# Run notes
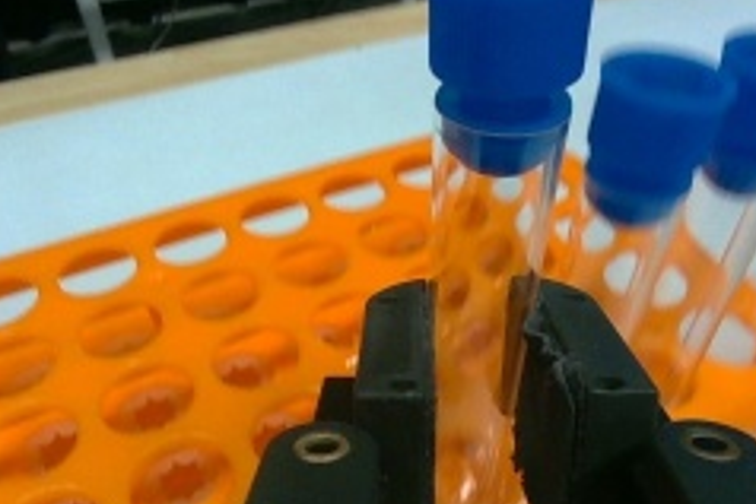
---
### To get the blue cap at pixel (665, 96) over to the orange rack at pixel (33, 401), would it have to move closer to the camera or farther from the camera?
Farther

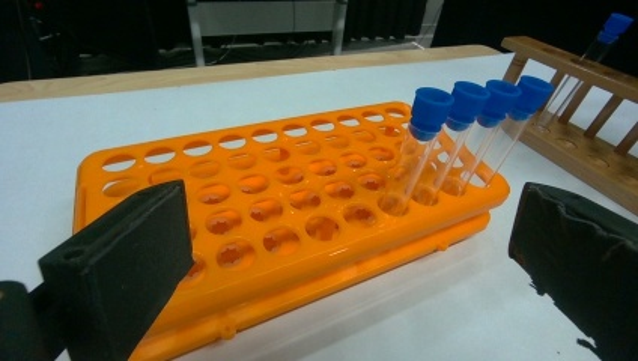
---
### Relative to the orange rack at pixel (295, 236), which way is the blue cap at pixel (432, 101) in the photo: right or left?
Right

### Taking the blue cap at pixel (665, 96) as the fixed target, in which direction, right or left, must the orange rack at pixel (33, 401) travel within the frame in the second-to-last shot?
Right

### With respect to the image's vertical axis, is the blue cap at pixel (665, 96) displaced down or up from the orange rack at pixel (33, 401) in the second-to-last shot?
Up

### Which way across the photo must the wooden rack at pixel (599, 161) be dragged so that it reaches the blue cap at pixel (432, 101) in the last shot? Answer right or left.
Left

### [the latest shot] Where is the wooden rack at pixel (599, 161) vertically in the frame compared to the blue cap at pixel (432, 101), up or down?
Down

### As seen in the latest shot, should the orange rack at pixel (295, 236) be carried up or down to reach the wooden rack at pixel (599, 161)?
Up

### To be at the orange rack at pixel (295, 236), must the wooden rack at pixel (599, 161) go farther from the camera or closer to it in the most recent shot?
Closer

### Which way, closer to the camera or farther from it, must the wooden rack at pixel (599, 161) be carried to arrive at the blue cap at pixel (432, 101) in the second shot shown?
Closer

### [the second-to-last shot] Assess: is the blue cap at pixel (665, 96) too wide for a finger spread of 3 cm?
No

